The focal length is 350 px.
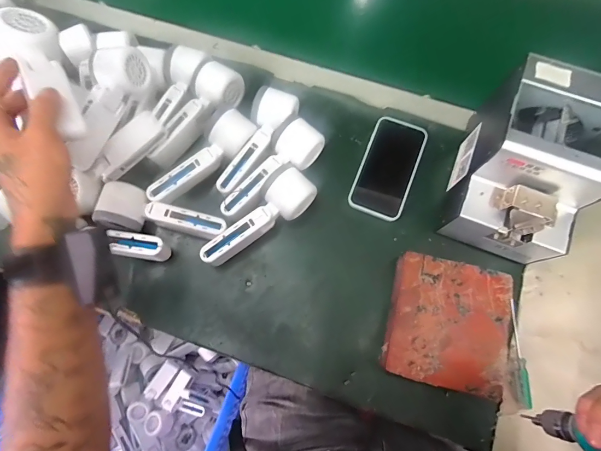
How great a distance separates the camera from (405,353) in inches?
15.50

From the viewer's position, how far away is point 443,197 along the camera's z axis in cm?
47.4

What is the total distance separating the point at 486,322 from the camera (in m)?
0.404

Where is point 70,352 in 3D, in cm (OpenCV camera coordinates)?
(-20.3, 11.2, 30.5)

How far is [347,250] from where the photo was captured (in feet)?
1.516

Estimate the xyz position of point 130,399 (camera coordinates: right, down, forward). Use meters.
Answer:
(-0.429, 0.440, 0.873)

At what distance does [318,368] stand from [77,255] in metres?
0.290

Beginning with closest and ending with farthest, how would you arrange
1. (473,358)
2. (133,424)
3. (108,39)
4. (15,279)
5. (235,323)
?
(15,279)
(473,358)
(235,323)
(108,39)
(133,424)

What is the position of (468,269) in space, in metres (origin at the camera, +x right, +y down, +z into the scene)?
(0.202, 0.052, 0.420)

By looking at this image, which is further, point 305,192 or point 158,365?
point 158,365

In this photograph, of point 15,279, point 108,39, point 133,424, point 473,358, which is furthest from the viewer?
point 133,424

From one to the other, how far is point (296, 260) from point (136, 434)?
750 mm

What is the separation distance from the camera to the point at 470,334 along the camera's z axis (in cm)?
40.0

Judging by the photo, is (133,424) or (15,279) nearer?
(15,279)

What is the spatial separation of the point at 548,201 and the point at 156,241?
45.0 centimetres

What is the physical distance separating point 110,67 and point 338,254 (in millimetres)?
367

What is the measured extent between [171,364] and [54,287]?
674mm

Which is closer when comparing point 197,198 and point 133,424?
point 197,198

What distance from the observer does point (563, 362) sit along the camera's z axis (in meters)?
0.420

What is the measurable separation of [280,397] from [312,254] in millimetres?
256

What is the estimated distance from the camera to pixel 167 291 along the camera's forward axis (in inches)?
17.72

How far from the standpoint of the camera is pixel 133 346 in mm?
920

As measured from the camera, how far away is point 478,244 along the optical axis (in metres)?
0.454
